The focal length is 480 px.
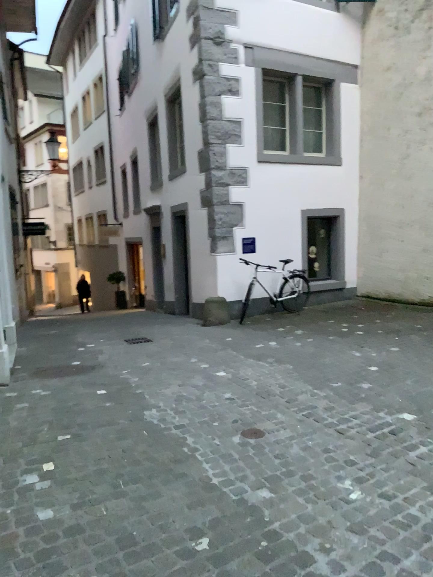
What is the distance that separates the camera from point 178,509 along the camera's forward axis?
7.94 ft

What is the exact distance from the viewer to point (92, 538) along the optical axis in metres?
2.20

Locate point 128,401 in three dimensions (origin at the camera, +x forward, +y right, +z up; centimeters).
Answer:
(418, -76, -104)

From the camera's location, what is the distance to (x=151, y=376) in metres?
4.99

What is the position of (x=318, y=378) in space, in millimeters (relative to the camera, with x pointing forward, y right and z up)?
(4605, 981, -924)

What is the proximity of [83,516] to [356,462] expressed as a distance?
5.20 feet

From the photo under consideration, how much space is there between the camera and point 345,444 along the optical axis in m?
3.15

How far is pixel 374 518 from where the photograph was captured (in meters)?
2.32

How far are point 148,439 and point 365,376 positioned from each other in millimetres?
2251

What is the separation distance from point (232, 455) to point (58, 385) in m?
2.38

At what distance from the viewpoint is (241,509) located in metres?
2.41

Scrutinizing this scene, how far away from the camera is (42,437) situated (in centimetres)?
339

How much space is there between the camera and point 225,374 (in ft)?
16.3

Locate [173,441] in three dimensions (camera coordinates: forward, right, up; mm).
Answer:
(3273, -285, -1087)

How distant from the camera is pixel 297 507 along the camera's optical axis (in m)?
2.42
